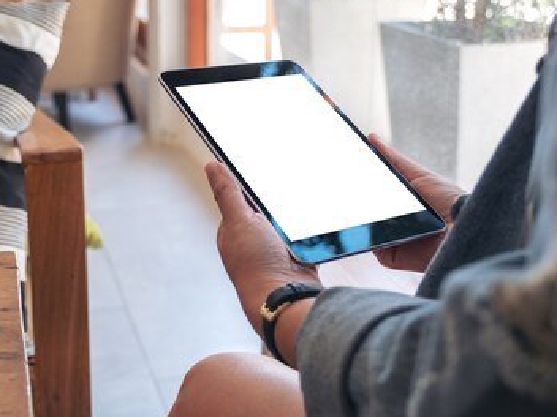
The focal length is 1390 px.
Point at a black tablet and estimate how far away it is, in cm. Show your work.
Position in the image: (299, 160)
Edges: (166, 71), (410, 239)
Size in pixels = sqrt((410 - 166)^2 + (239 - 71)^2) = 296 px
Real size ≈ 24.9 cm
Depth = focal length * real size / size in pixels = 1390 * 24.9 / 296 = 116.9 cm
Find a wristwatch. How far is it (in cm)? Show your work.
Position in the image: (280, 305)
Edges: (265, 341), (298, 283)
Size in pixels = sqrt((298 - 265)^2 + (341 - 283)^2) = 67 px
Real size ≈ 4.9 cm
Depth = focal length * real size / size in pixels = 1390 * 4.9 / 67 = 101.7 cm
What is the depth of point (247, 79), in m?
1.225
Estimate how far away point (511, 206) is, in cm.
97.2
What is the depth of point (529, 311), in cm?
79.4
